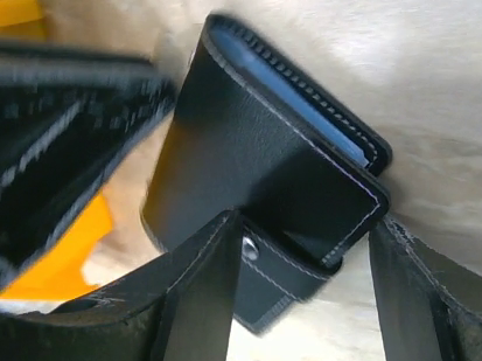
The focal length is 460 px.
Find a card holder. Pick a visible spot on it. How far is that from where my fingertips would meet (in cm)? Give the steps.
Where the fingertips would meet: at (303, 221), depth ≈ 14.9 cm
Card holder: at (260, 144), depth ≈ 14.4 cm
Ahead = object depth − fingertip depth = 14.4 − 14.9 = -0.5 cm
Right of the fingertips ≈ -1.3 cm
Down from the fingertips ≈ -2.5 cm
Total distance = √(ahead² + right² + down²) = √((-0.5)² + (-1.3)² + (-2.5)²) = 2.9 cm
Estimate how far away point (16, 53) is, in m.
0.13
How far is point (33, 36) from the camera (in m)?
0.20
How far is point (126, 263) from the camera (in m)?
0.27
